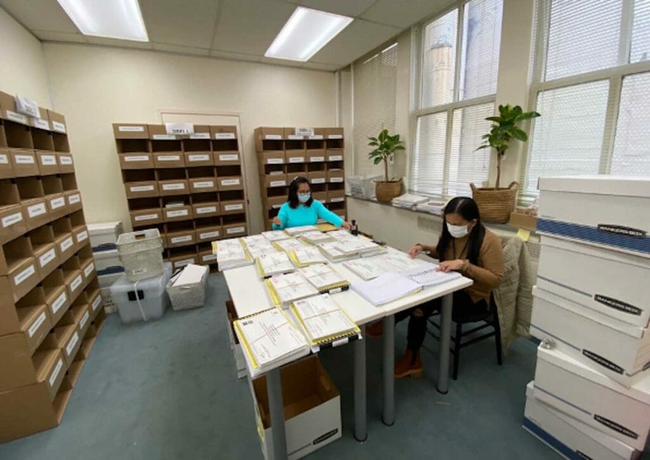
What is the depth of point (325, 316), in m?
1.213
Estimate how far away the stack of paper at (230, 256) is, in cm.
203.9
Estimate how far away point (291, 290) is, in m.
1.496
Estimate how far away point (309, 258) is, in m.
1.953
